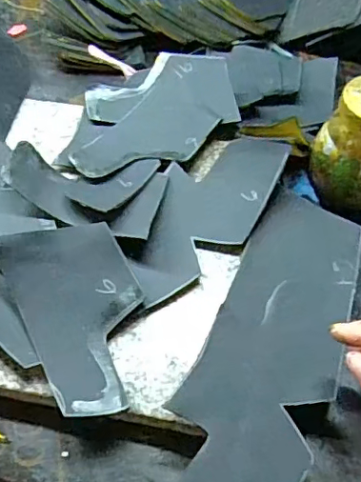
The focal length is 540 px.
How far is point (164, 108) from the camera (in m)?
0.459
